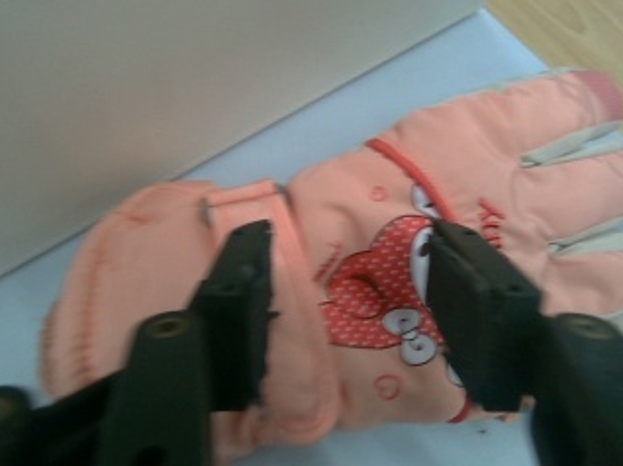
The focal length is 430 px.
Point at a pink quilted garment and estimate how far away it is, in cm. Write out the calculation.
Position in the image: (506, 161)
Endpoints: (331, 161), (386, 422)
Size in pixels = √((386 - 331)² + (422 - 161)²) = 267 px
Physical size ≈ 7.3 cm
Distance = focal length × physical size / size in pixels = 430 × 7.3 / 267 = 11.8 cm
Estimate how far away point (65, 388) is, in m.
0.10
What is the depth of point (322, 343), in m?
0.11
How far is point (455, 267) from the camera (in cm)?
8.0
